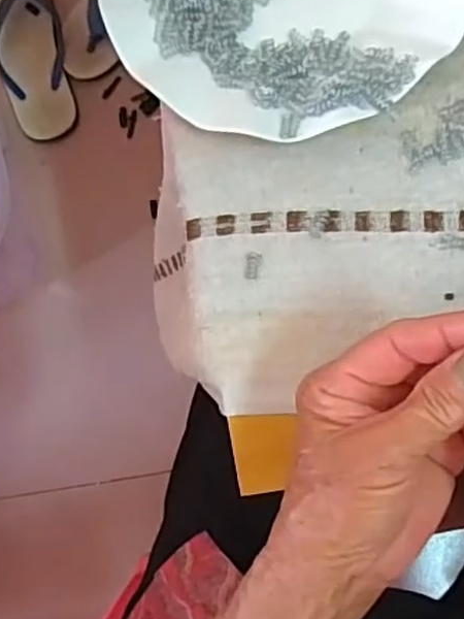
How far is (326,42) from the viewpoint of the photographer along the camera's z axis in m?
0.377

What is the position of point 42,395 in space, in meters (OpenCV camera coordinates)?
(-0.243, 0.112, 0.855)

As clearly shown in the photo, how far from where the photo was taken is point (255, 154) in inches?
14.76

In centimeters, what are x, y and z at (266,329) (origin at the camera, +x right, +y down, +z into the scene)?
(1.6, 1.2, 36.1)

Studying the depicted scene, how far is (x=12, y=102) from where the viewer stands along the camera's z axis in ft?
2.891

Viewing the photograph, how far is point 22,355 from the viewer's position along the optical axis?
85.7cm

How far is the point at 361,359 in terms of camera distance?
29.1 cm

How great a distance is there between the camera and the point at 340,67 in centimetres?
36.8

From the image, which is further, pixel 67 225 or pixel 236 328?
pixel 67 225

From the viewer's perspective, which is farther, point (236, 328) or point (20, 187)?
point (20, 187)

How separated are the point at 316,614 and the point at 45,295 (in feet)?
2.149

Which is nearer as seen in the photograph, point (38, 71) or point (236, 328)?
point (236, 328)

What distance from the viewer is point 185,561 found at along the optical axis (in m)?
0.422

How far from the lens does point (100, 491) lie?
84.5 cm

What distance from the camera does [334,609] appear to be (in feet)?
0.960

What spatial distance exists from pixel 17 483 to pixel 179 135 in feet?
1.987

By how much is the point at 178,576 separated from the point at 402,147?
28.0 centimetres

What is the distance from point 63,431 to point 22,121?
396 mm

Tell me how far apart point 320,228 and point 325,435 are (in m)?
0.123

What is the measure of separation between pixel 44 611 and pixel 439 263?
2.233ft

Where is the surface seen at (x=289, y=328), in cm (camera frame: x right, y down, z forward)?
(2.8, 1.2, 36.2)
